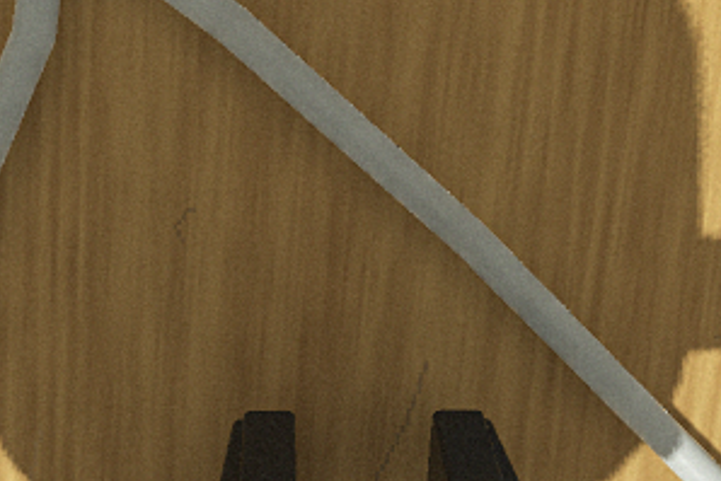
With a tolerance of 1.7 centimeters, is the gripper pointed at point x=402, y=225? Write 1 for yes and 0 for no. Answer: 0
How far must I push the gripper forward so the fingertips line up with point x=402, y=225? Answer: around 0.011 meters
